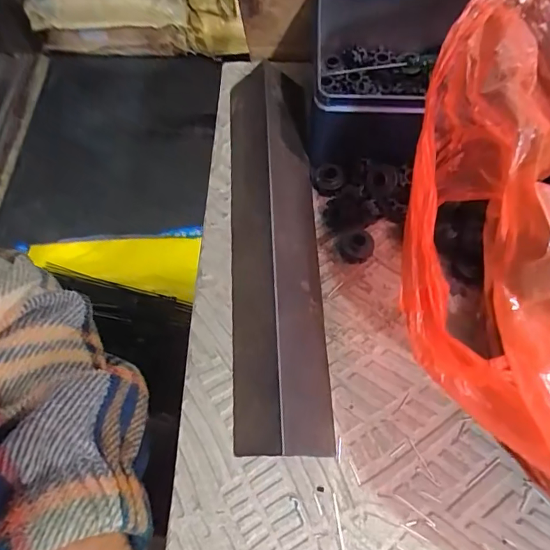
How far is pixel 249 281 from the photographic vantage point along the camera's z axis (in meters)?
0.26

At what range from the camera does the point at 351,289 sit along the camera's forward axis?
26.2cm

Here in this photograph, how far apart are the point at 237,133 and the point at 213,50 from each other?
1.44 m

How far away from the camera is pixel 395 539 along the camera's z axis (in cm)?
21.2

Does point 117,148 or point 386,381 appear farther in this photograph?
point 117,148

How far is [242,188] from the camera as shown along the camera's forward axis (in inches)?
11.26

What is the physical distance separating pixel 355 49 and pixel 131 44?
4.987ft

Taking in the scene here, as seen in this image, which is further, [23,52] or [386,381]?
[23,52]

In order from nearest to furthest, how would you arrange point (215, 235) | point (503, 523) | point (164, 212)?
point (503, 523), point (215, 235), point (164, 212)

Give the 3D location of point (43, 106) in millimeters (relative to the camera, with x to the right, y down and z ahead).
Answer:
(-785, -571, 1562)

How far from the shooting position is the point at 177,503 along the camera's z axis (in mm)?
220

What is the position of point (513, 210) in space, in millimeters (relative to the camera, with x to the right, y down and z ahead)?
(75, -20, 145)

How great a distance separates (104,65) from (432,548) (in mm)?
1802

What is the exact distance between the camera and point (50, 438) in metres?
0.22

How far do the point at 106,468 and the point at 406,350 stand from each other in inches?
6.47

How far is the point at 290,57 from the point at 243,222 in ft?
0.48

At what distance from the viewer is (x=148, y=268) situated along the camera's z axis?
45.52 inches

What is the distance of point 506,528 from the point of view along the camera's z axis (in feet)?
0.70

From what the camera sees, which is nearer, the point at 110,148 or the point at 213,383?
the point at 213,383

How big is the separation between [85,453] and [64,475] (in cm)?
1.2

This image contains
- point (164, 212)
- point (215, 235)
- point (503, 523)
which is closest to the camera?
point (503, 523)

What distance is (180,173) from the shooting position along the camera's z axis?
1472 mm

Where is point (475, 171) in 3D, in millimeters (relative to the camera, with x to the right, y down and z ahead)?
(84, -43, 192)
